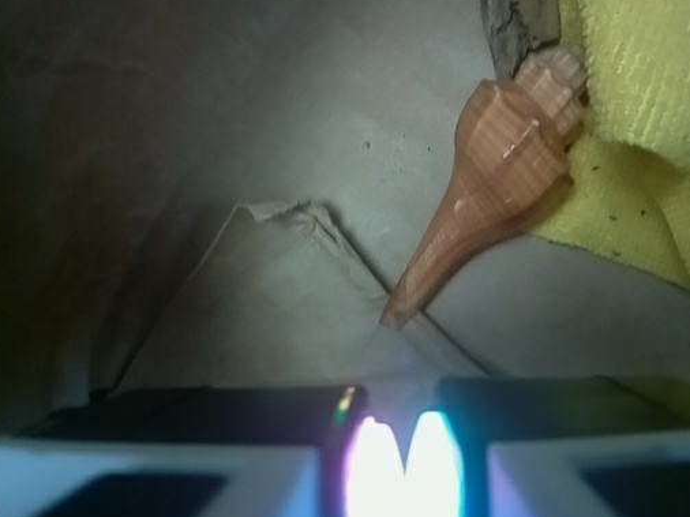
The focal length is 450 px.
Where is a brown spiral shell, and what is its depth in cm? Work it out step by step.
Position in the image: (494, 184)
Edge pixels: (451, 178), (548, 216)
Apparent size = √((548 − 451)² + (216 − 178)²) = 104 px
Actual size ≈ 2.7 cm
Depth = focal length × actual size / apparent size = 450 × 2.7 / 104 = 11.7 cm
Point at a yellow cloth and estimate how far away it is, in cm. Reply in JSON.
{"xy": [679, 75], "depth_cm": 8.2}
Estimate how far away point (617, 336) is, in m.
0.126
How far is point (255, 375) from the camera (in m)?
0.144
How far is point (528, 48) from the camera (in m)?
0.121
